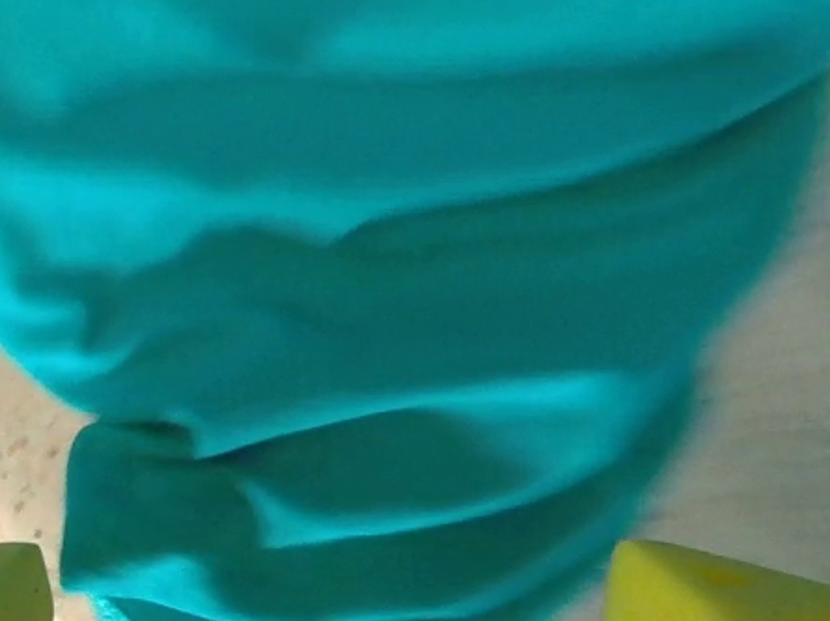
| gripper tip distance to the teal cloth near [364, 174] (meters) | 0.076 |
